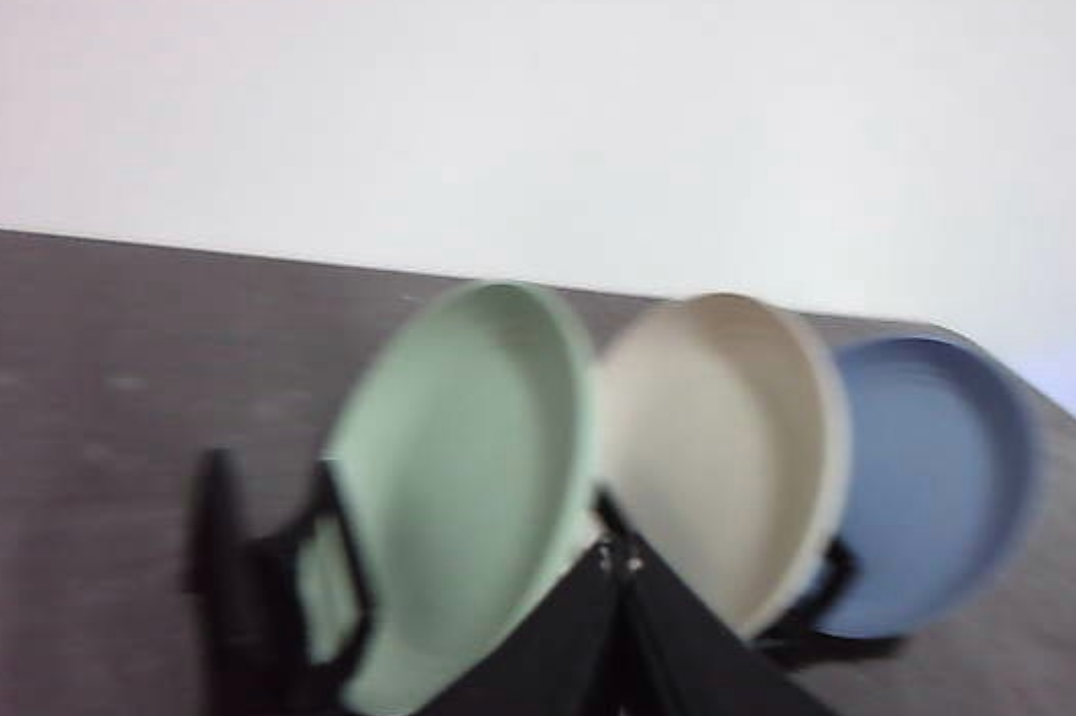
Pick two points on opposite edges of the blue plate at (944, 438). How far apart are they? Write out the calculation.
Physical size ≈ 17.9 cm
Opposite edges: (921, 624), (944, 340)
Size in the image = √((944 - 921)² + (624 - 340)²) = 285 px
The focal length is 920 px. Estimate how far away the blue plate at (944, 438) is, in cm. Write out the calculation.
Depth = focal length × physical size / size in the image = 920 × 17.9 / 285 = 57.8 cm
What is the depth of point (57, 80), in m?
0.637
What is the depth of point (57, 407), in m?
0.531
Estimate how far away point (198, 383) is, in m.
0.593
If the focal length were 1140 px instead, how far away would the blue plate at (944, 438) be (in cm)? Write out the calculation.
Depth = focal length × physical size / size in the image = 1140 × 17.9 / 285 = 71.6 cm
